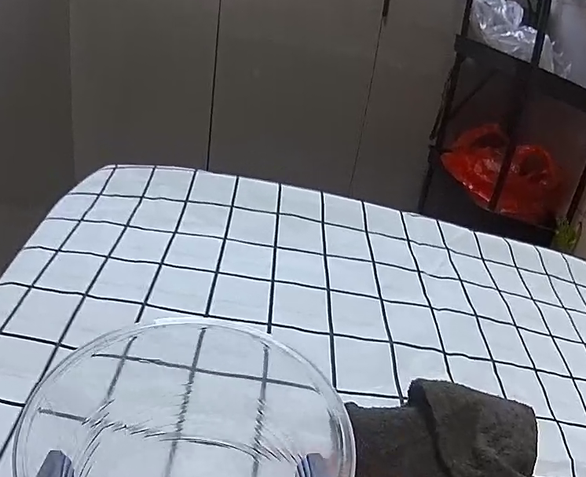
i need the depth for the spot at pixel (x=456, y=290)
In inches, please. Round it. Reply in plain English. The distance from the camera to the spot at pixel (x=456, y=290) is 15 inches.
i need the depth for the spot at pixel (x=496, y=148)
In inches, please. Round it. Reply in plain English. The distance from the camera to the spot at pixel (x=496, y=148) is 34 inches.
i need the depth for the spot at pixel (x=76, y=78)
In inches, please. Round it. Reply in plain English. The distance from the camera to the spot at pixel (x=76, y=78) is 41 inches.
i need the depth for the spot at pixel (x=161, y=274)
In inches, please. Round it. Reply in plain English. The distance from the camera to the spot at pixel (x=161, y=274) is 12 inches.
i need the depth for the spot at pixel (x=242, y=281)
In inches, please. Round it. Reply in plain English. The distance from the camera to the spot at pixel (x=242, y=281) is 13 inches.
i need the depth for the spot at pixel (x=434, y=33)
In inches, please. Round it. Reply in plain English. The distance from the camera to the spot at pixel (x=434, y=33) is 40 inches.
Estimate the distance between the camera and the spot at pixel (x=437, y=277). In inches, please. Round it. Reply in plain English. From where the picture was taken, the spot at pixel (x=437, y=277) is about 15 inches away.
